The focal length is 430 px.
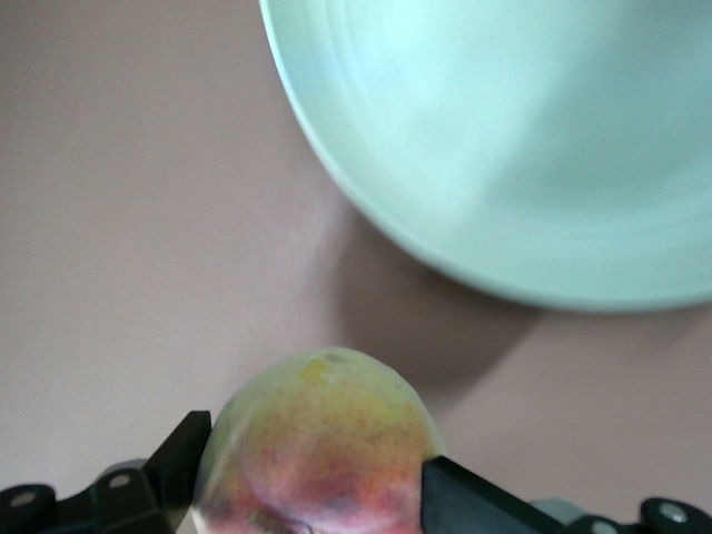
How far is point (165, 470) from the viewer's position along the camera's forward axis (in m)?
0.115

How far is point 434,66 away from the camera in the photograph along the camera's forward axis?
0.158m

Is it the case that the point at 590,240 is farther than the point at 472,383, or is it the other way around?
the point at 472,383

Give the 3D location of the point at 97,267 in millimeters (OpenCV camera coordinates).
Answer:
(-145, -1, 236)

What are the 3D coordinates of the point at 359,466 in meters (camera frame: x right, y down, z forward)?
(0.000, 0.055, 0.119)

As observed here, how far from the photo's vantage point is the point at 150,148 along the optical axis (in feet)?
0.669

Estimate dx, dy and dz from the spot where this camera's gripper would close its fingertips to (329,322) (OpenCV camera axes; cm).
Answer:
(-0.3, -3.4, 4.7)

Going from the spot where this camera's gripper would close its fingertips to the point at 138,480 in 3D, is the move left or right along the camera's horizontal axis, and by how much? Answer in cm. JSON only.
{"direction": "left", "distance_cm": 4.5}

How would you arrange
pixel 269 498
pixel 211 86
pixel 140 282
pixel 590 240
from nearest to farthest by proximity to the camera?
pixel 269 498 → pixel 590 240 → pixel 211 86 → pixel 140 282

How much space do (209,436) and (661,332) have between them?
180 mm

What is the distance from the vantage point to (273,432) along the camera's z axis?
121 mm

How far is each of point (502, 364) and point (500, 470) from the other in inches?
2.41

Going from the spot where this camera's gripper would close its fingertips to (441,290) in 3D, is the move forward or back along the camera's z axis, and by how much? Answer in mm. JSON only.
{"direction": "forward", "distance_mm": 28}

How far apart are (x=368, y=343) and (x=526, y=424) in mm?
84

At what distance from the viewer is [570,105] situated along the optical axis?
0.152 m

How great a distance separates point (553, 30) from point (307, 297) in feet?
0.481

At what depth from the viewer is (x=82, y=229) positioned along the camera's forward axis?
0.230m

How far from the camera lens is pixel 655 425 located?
18.8cm

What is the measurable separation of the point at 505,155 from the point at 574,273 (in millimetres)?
51

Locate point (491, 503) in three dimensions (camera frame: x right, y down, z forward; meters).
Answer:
(0.031, 0.054, 0.099)

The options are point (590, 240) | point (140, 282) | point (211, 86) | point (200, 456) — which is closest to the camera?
point (200, 456)

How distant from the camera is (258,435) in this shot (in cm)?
12.1

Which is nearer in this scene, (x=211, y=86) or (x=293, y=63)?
(x=293, y=63)

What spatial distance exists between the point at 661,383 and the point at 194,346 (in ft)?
0.745

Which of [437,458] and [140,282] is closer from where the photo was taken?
[437,458]

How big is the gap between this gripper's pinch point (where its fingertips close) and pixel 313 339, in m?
0.059

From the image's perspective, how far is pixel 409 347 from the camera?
0.204m
